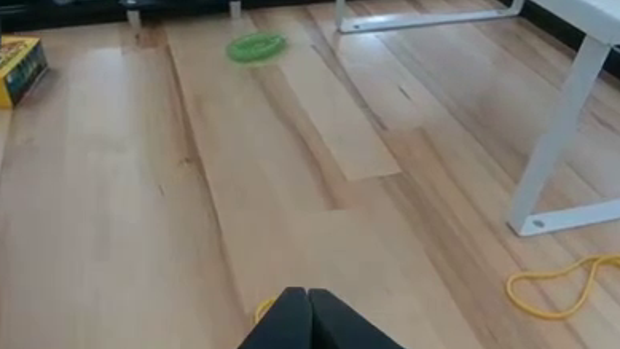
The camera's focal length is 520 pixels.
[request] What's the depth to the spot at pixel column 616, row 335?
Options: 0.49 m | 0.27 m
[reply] 0.27 m
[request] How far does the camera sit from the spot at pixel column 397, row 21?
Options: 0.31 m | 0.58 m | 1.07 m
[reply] 0.58 m
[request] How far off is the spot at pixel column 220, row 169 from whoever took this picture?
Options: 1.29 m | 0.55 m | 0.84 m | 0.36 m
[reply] 0.36 m
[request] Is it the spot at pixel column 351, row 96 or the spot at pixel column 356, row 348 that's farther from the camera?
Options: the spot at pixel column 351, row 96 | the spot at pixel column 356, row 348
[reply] the spot at pixel column 351, row 96
